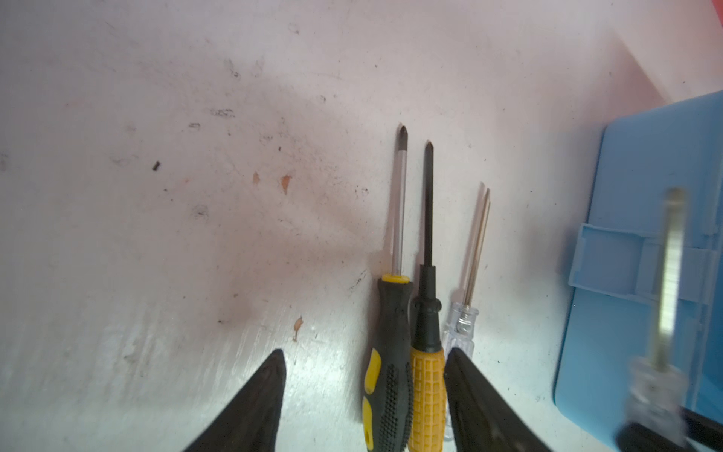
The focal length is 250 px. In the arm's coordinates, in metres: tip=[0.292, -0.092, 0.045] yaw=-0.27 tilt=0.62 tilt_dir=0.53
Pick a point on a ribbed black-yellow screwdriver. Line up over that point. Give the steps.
Ribbed black-yellow screwdriver: at (388, 400)
Where the gripper would land: (329, 327)
Gap right in the picture ≈ 0.021 m
Gap up in the picture ≈ -0.028 m
Picture right, in the arm's axes = (cos(yaw), sin(yaw)) = (cos(-0.27), sin(-0.27)) = (0.964, -0.267)
Picture up, in the arm's axes = (-sin(yaw), cos(yaw)) = (0.267, 0.964)
Move = gap right · picture right + gap up · picture up = 0.021 · (0.964, -0.267) + (-0.028) · (0.267, 0.964) = (0.013, -0.033) m
Target = tip + move = (0.292, -0.092) + (0.013, -0.033) = (0.305, -0.125) m
Distance to move = √(0.013² + (-0.033)²) = 0.035 m
Lined up already (within 0.02 m)? 0.035 ≥ 0.02, so no
